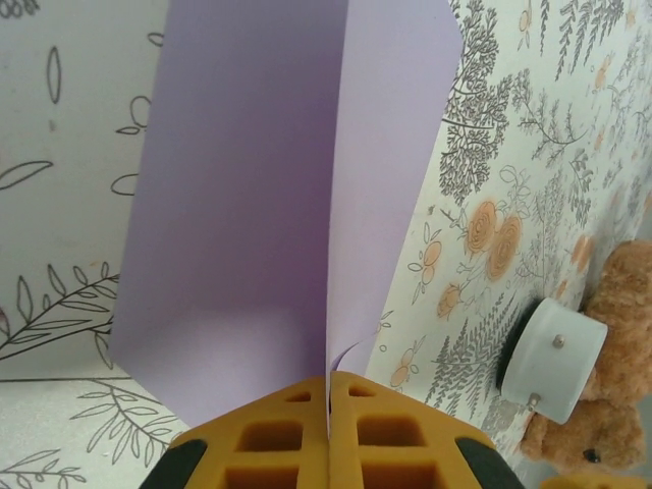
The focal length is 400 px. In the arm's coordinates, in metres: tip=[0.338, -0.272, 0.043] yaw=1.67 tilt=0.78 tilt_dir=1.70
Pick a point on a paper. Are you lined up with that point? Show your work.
Paper: pixel (229, 269)
Where the gripper would land if lowered vertically: (253, 337)
Error right in the picture ≈ -0.005 m
Error up in the picture ≈ 0.025 m
Picture right, in the arm's axes = (cos(yaw), sin(yaw)) = (cos(1.67), sin(1.67)) = (-0.099, 0.995)
Picture up, in the arm's axes = (-sin(yaw), cos(yaw)) = (-0.995, -0.099)
Move = error right × picture right + error up × picture up = -0.005 × (-0.099, 0.995) + 0.025 × (-0.995, -0.099) = (-0.024, -0.007) m
Goal = tip + move = (0.338, -0.272) + (-0.024, -0.007) = (0.314, -0.279) m
Length of the move = √((-0.024)² + (-0.007)²) = 0.025 m
Lined up (within 0.02 m)? 0.025 ≥ 0.02, so no
